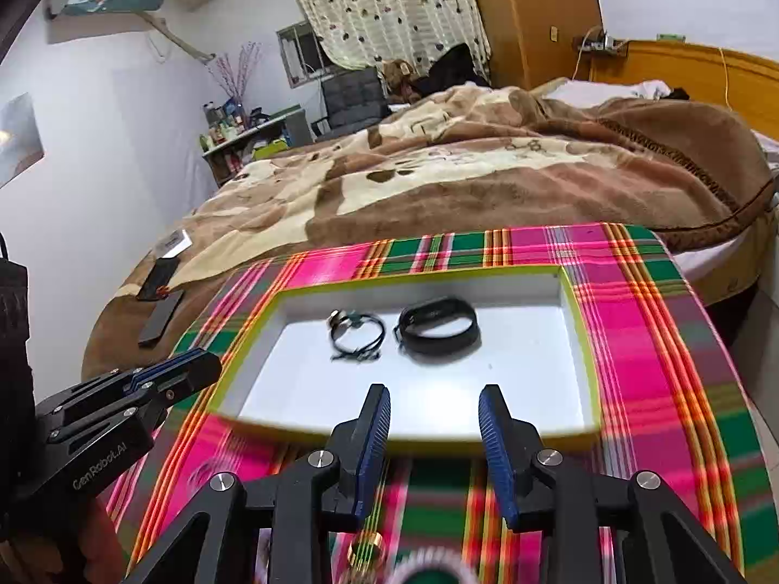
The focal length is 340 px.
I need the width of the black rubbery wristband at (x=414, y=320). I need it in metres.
roughly 0.07 metres
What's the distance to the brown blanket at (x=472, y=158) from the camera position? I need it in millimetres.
Its depth is about 762 millimetres.
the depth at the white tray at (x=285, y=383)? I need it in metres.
It's about 0.27 metres away.
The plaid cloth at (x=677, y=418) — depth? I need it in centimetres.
17 centimetres from the camera.
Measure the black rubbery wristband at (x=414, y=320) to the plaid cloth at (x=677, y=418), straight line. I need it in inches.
The distance is about 9 inches.
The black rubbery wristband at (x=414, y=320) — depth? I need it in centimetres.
That's 28 centimetres.
